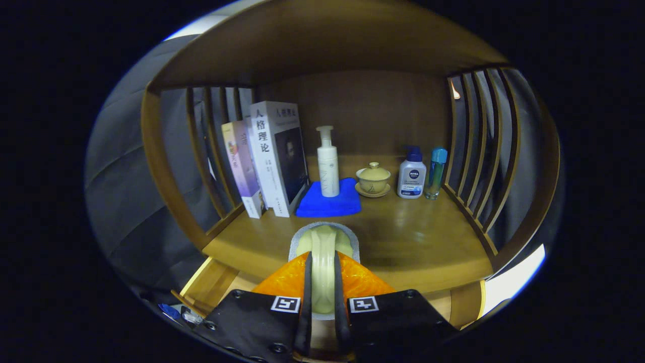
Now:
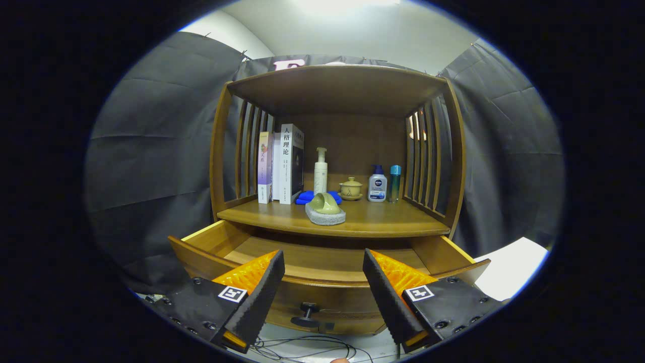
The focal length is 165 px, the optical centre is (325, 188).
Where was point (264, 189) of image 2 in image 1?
[250, 202]
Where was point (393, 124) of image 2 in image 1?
[430, 84]
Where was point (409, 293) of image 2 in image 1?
on the gripper
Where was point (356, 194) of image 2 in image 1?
[381, 189]
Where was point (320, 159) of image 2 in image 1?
[325, 143]
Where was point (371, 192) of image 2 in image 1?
[402, 187]
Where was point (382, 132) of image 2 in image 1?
[414, 94]
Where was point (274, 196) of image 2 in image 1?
[268, 204]
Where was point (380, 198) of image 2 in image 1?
[414, 195]
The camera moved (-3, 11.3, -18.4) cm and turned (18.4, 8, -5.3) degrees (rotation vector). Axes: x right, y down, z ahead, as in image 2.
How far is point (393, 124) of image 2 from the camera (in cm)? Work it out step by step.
Match in image 1: (430, 84)
Lens distortion: too large to triangulate
Depth ≈ 56.8 cm
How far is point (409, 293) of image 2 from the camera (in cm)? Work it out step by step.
Match in image 1: it moves with the camera, so can't triangulate
Depth ≈ 6.5 cm
